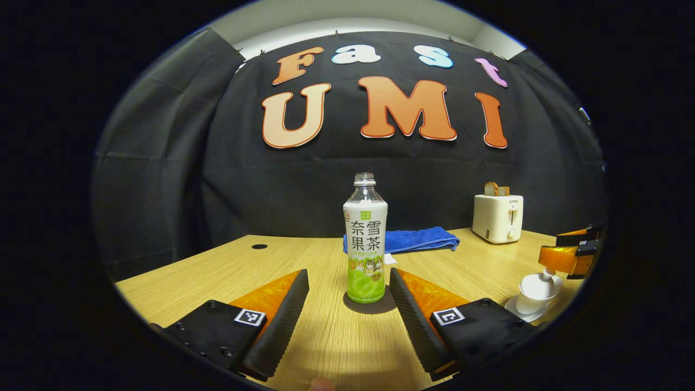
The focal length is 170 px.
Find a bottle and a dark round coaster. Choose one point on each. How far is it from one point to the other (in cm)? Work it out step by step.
Bottle: at (365, 208), depth ≈ 16.2 cm
Dark round coaster: at (382, 306), depth ≈ 16.2 cm
Offset in the image plane ≈ 13.3 cm
Depth offset = 16.2 − 16.2 = 0.0 cm
Straight-line distance = √(offset in the image plane² + depth offset²) = √(13.3² + 0.0²) = 13.3 cm
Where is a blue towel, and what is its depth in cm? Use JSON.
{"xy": [433, 238], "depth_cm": 35.0}
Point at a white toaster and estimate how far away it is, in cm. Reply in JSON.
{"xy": [493, 232], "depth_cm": 29.3}
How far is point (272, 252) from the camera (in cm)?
36.7
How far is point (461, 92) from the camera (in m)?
0.40
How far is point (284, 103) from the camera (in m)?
0.45
